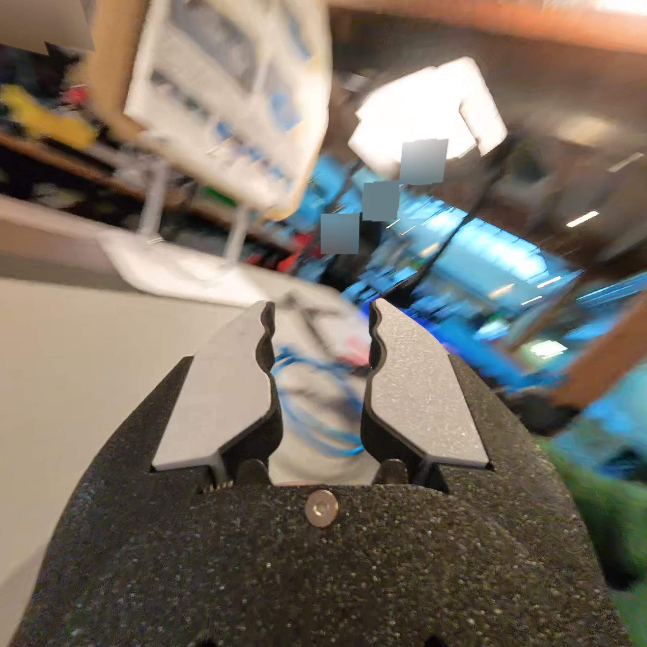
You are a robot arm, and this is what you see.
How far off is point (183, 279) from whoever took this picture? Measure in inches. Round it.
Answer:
16
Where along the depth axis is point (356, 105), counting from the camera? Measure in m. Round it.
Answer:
0.67
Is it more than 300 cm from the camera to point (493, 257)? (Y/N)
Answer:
Y.
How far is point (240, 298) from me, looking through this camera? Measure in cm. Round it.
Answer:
47
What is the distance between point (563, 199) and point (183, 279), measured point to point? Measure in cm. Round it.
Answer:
507
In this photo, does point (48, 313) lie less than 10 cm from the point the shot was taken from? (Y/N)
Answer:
N.
